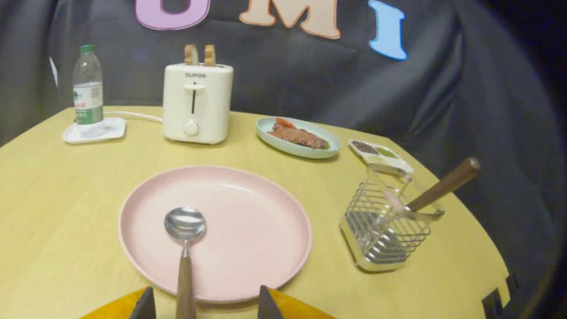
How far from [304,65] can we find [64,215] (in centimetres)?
80.8

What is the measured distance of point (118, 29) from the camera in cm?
57.6

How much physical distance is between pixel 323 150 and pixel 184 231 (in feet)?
1.171

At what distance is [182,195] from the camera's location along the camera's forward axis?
28.2cm

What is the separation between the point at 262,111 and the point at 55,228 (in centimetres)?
73.7

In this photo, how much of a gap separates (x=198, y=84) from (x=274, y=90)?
45.1cm

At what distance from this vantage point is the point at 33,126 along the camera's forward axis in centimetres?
49.4

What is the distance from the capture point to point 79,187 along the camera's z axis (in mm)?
246

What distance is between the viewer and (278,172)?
1.398ft

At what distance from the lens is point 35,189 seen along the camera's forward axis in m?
0.210

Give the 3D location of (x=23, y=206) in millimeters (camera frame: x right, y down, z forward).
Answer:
(-327, 54, 174)

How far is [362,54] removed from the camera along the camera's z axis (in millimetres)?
790

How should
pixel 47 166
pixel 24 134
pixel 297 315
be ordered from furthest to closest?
pixel 24 134
pixel 47 166
pixel 297 315

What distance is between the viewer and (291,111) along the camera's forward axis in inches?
33.55

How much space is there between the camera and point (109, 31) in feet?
1.856

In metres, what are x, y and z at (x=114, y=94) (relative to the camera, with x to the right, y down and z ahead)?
(-0.555, -0.289, 0.679)

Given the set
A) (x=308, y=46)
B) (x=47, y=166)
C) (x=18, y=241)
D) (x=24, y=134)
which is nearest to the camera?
(x=18, y=241)

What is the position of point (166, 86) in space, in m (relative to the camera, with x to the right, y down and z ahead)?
(-0.195, -0.157, 0.384)

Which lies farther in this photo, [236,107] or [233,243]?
[236,107]

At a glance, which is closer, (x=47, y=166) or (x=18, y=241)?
(x=18, y=241)

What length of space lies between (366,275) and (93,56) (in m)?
0.607

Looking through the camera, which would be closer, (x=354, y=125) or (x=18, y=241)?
(x=18, y=241)

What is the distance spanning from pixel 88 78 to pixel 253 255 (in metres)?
0.460
